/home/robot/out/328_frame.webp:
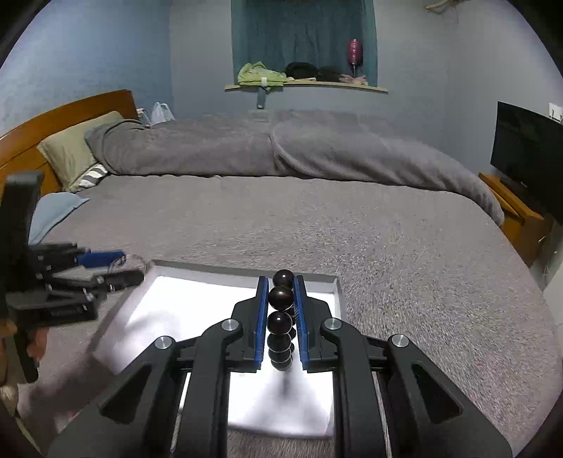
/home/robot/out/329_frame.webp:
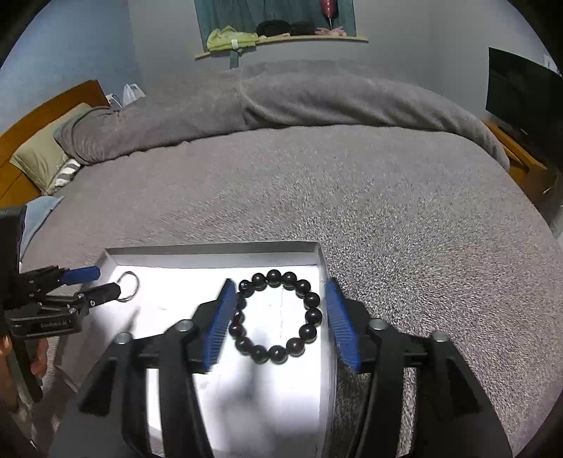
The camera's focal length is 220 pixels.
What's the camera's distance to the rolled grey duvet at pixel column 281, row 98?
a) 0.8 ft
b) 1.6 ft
b)
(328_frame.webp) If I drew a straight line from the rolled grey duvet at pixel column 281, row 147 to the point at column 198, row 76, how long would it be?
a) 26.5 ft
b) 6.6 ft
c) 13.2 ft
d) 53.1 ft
b)
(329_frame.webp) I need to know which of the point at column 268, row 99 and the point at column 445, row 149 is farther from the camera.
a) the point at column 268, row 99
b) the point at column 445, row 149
a)
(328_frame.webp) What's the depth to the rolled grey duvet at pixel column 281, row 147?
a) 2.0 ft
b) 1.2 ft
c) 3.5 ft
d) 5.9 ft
a)
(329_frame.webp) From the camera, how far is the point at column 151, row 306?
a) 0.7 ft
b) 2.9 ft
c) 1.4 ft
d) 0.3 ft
a)
